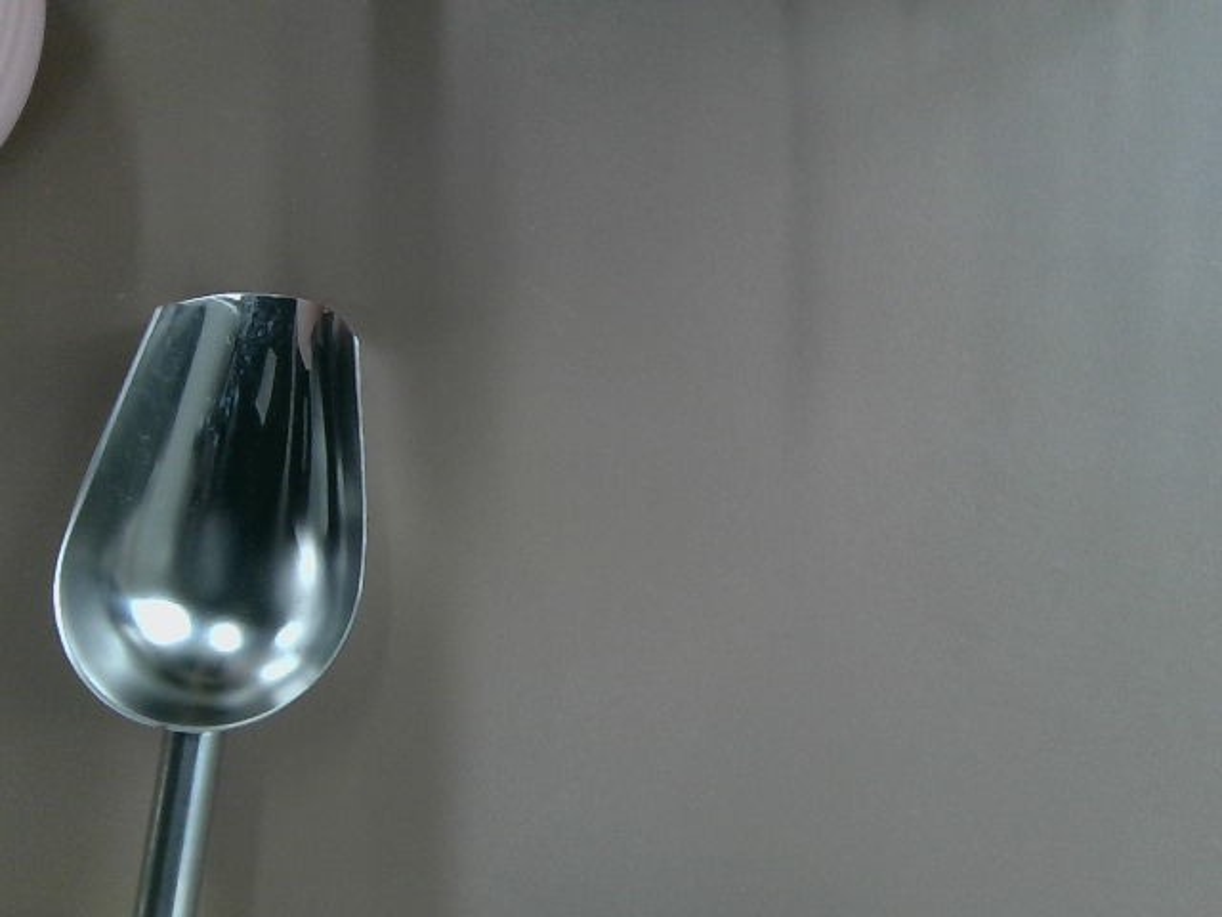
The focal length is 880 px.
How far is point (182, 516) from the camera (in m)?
0.29
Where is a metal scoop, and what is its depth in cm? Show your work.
Position in the image: (212, 535)
Endpoints: (60, 551), (339, 649)
Apparent size = sqrt((339 - 60)^2 + (649 - 551)^2) = 296 px
Physical size: about 9.7 cm
Depth = focal length * physical size / apparent size = 880 * 9.7 / 296 = 28.8 cm
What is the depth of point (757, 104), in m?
0.33
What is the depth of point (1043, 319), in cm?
33.2
